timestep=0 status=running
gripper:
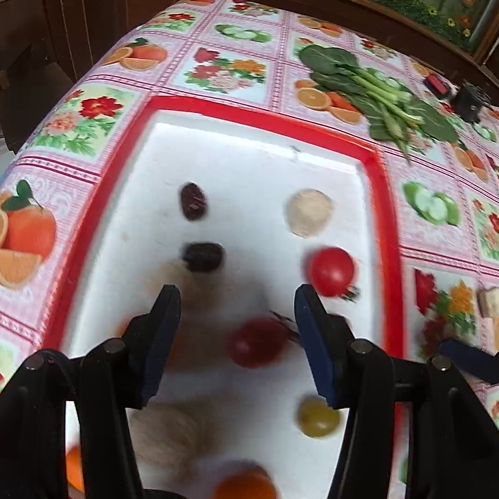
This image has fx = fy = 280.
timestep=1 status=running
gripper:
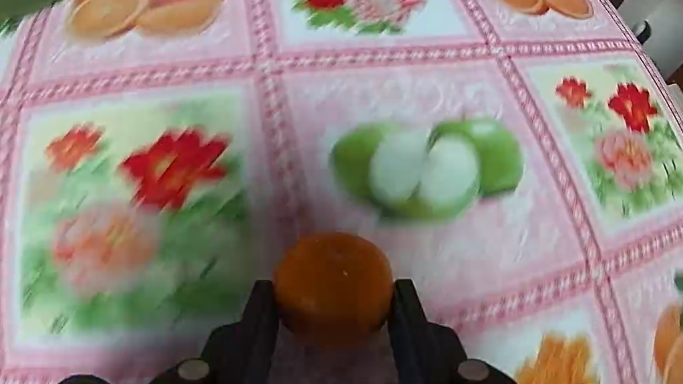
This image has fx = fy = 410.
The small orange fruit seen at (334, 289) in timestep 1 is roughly 3 centimetres across.
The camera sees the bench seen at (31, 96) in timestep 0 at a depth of 64 centimetres.
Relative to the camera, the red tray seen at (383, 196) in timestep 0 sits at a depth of 20 centimetres.
